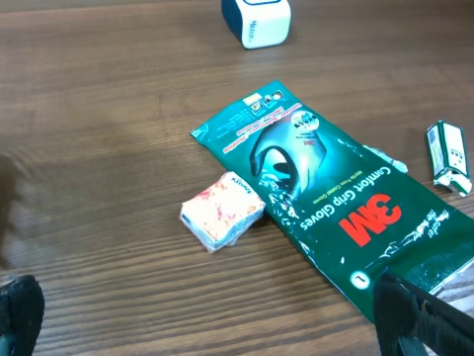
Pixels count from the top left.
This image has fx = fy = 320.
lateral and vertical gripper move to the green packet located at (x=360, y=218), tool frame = 5.7 in to the right and 3.7 in down
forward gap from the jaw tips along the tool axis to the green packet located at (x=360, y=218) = 7.3 in
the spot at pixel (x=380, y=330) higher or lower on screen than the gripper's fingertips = lower
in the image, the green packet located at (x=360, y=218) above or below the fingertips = above
